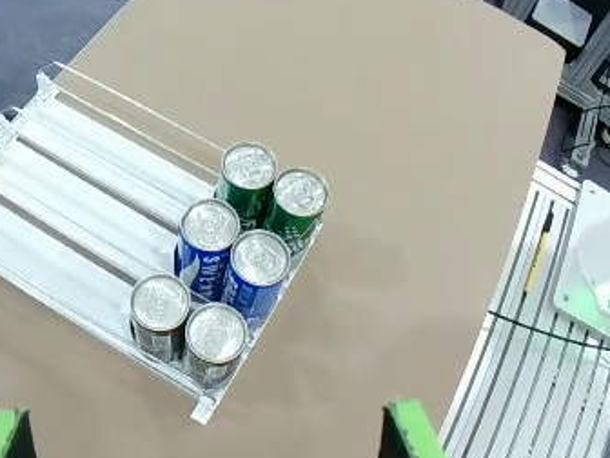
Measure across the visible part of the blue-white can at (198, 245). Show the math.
Actual size ≈ 4.5 cm
Edge pixels: (178, 240), (229, 254)
Size in pixels = √((229 − 178)² + (254 − 240)²) = 53 px
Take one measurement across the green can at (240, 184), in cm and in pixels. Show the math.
Actual size ≈ 4.8 cm
Edge pixels: (220, 180), (271, 191)
Size in pixels = √((271 − 220)² + (191 − 180)²) = 52 px
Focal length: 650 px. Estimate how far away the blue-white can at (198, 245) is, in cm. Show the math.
Distance = focal length × actual size ÷ size in pixels = 650 × 4.5 ÷ 53 = 55.2 cm
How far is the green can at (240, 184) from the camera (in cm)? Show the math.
Distance = focal length × actual size ÷ size in pixels = 650 × 4.8 ÷ 52 = 60.0 cm
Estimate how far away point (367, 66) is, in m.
0.845
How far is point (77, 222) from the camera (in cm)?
70.4
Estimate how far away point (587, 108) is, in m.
1.888
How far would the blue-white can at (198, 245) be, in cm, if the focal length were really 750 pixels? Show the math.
Distance = focal length × actual size ÷ size in pixels = 750 × 4.5 ÷ 53 = 63.7 cm
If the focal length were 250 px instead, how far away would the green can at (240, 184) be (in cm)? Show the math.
Distance = focal length × actual size ÷ size in pixels = 250 × 4.8 ÷ 52 = 23.1 cm
